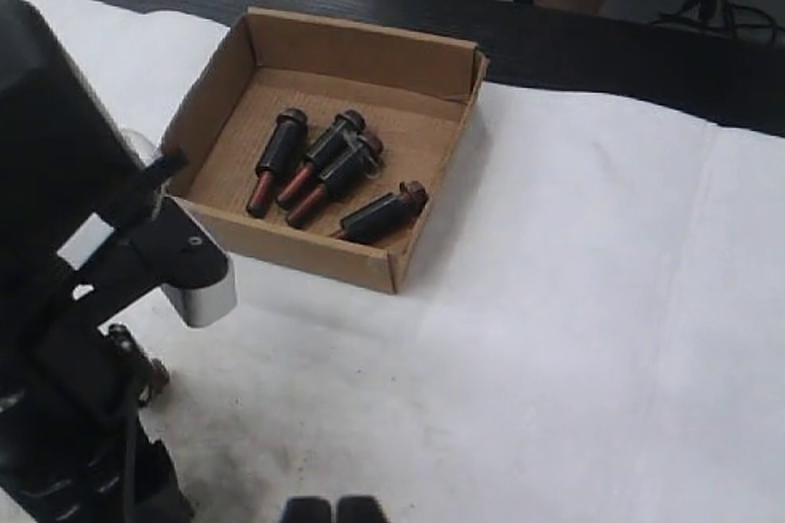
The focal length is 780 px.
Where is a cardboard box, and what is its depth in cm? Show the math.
Position in the image: (414, 83)
Opposite edges: (184, 102), (443, 172)
Size in the image = √((443 - 184)² + (172 - 102)²) = 268 px
Physical size ≈ 16.0 cm
Depth = focal length · physical size / size in the image = 780 · 16.0 / 268 = 46.6 cm
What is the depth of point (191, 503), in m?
0.389
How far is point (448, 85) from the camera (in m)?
0.475
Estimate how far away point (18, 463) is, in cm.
27.2
